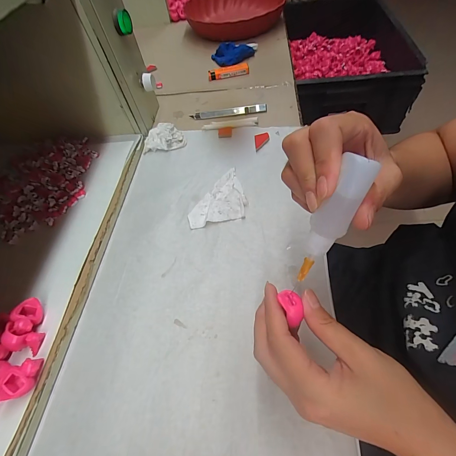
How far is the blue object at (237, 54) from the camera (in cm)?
55.1
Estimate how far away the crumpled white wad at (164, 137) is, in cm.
43.4
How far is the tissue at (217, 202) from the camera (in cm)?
34.9
